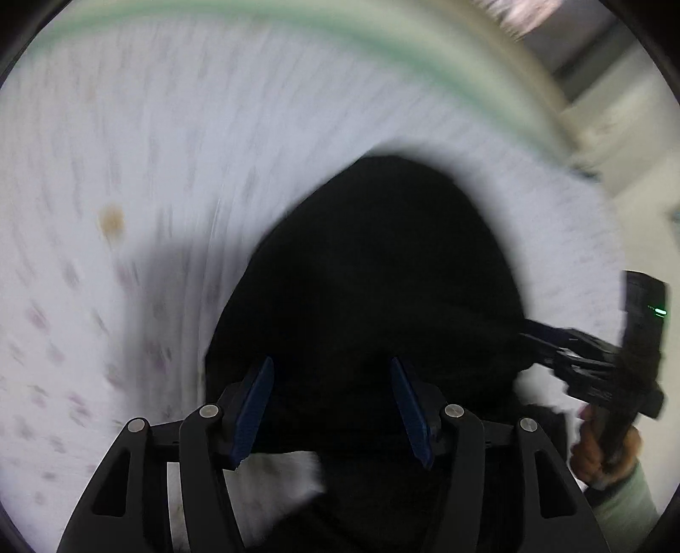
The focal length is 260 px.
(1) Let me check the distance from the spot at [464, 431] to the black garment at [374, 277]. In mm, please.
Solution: 95 mm
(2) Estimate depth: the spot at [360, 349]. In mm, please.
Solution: 131 mm
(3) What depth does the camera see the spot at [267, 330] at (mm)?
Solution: 127 mm
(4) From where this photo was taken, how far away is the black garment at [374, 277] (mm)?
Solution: 144 mm
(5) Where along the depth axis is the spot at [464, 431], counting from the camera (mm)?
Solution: 66 mm
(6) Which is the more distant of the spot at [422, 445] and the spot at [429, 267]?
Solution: the spot at [429, 267]
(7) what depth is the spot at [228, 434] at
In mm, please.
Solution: 68 mm
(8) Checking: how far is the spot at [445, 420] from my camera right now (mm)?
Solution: 72 mm
